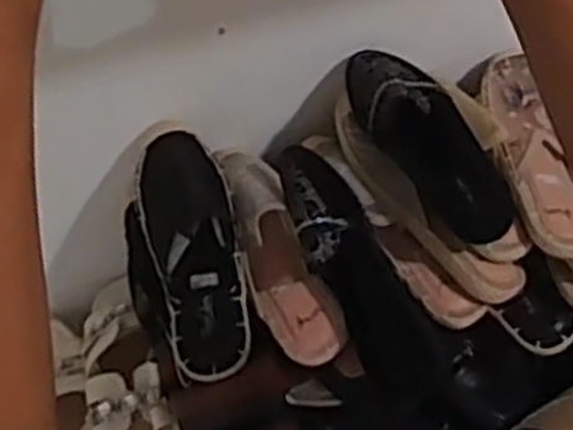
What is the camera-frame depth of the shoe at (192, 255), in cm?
84.5
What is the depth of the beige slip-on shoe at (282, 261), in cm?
85.9
